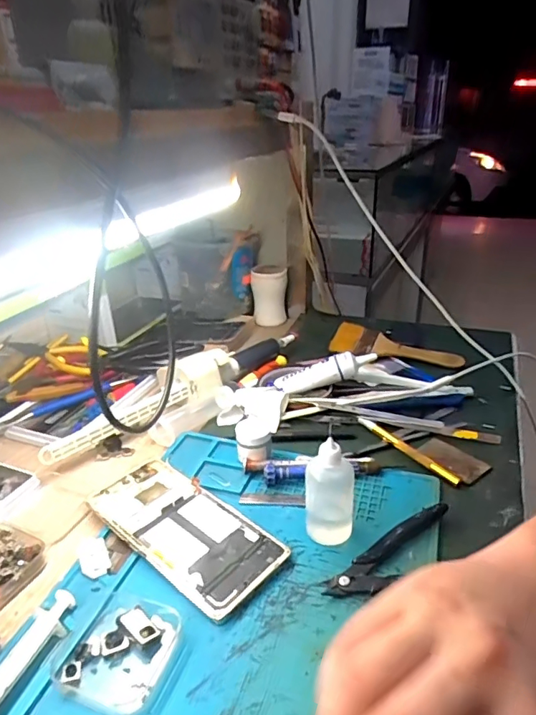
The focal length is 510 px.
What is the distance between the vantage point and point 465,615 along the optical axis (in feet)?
0.659

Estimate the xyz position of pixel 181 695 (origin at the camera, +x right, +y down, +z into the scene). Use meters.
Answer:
(-0.049, 0.191, 0.287)

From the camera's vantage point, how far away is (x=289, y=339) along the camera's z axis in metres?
0.659

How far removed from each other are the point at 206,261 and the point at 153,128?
1.032 feet

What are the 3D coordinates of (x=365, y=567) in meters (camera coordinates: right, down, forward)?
(0.069, 0.148, 0.356)

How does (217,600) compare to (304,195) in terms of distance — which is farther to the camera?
(304,195)

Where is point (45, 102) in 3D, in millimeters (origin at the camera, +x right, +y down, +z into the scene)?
(-165, -189, 376)

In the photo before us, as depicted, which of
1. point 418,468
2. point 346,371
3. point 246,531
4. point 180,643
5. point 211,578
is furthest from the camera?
point 346,371

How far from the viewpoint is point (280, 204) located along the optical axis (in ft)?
2.406

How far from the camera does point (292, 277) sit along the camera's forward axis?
778 mm

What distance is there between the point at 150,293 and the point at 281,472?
0.542 meters

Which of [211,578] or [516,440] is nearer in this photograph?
[211,578]

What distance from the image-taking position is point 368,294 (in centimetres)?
142.8

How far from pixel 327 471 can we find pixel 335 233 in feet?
3.765

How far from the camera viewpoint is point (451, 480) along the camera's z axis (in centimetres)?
43.9

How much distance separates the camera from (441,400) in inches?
21.69

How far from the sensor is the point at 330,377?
1.823 feet

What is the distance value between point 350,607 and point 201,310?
50.7 centimetres

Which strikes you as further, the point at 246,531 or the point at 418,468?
the point at 418,468

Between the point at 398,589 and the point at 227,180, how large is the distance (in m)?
0.413

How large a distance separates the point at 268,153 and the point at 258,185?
7.3cm

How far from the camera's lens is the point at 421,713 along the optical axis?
182 mm

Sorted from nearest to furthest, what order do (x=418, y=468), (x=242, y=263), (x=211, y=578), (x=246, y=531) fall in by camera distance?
1. (x=211, y=578)
2. (x=246, y=531)
3. (x=418, y=468)
4. (x=242, y=263)
